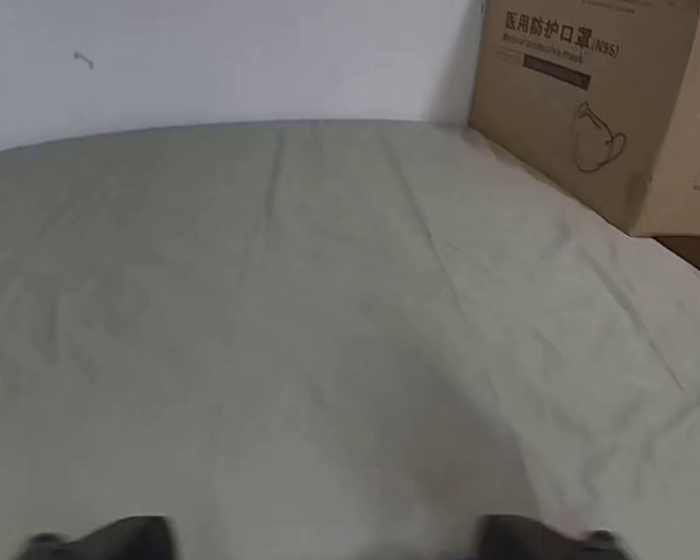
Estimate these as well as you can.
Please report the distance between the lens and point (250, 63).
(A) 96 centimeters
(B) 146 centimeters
A
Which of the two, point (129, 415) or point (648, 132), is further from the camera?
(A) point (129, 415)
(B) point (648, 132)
B
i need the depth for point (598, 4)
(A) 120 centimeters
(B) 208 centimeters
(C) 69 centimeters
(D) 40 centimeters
C
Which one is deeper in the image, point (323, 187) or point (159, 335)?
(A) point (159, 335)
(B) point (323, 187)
B
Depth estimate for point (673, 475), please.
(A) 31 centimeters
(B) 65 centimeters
A
